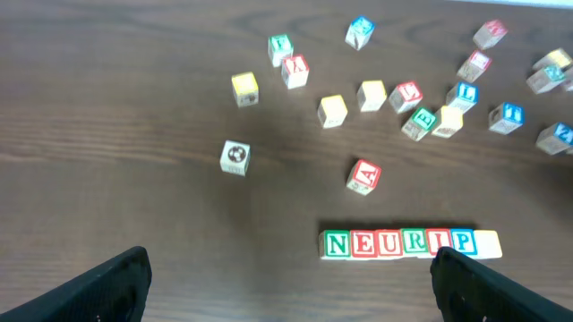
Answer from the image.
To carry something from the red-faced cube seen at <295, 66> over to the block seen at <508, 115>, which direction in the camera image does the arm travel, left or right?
right

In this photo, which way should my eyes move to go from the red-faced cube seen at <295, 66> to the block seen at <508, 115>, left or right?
right

